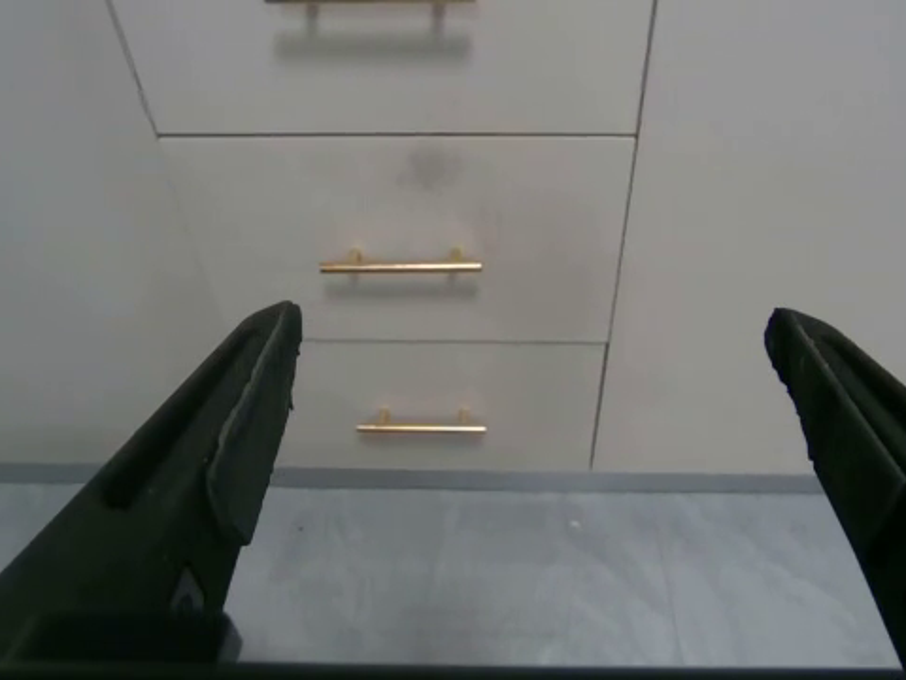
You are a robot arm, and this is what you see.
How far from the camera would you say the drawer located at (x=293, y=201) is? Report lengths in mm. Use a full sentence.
From the lens, the drawer located at (x=293, y=201) is about 567 millimeters away.

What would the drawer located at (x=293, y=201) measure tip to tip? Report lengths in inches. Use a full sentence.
Measured end to end, the drawer located at (x=293, y=201) is approximately 16.3 inches.

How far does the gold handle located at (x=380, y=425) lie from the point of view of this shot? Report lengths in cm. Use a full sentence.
Looking through the camera, the gold handle located at (x=380, y=425) is about 76.9 centimeters away.

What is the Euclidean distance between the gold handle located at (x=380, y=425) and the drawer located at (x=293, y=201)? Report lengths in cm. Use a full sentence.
The gold handle located at (x=380, y=425) and the drawer located at (x=293, y=201) are 31.4 centimeters apart.

